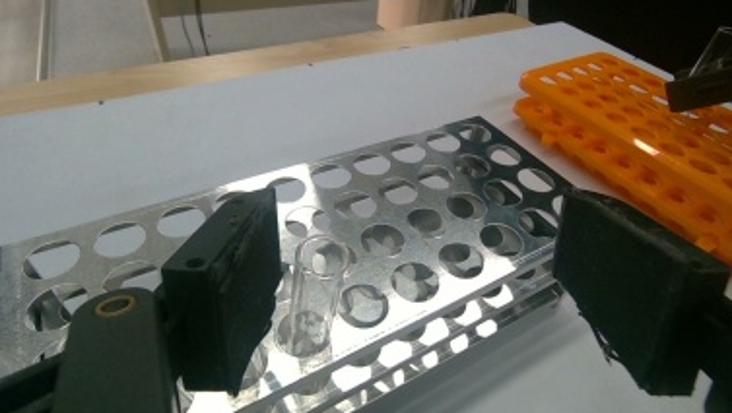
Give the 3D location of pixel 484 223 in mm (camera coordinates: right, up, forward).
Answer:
(52, -8, 185)

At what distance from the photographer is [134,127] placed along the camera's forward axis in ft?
1.126

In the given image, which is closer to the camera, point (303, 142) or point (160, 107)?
point (303, 142)

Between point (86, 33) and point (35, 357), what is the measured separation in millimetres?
2385

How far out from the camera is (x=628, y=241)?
79 mm

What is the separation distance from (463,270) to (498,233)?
0.093 feet

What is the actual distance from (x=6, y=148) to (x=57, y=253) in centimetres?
20.0

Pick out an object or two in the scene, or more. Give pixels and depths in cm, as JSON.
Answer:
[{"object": "metal rack", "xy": [420, 181], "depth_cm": 20.4}]

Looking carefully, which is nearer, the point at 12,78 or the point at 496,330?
the point at 496,330

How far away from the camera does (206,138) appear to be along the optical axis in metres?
0.339

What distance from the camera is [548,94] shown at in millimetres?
343

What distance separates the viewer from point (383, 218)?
183 millimetres

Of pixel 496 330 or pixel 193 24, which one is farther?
pixel 193 24

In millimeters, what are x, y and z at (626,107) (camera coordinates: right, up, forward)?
(207, 79, 330)

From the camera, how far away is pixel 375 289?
0.514ft

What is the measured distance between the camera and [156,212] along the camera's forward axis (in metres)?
0.175

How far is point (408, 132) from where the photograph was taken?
36.7 centimetres

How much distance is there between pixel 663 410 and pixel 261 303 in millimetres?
218
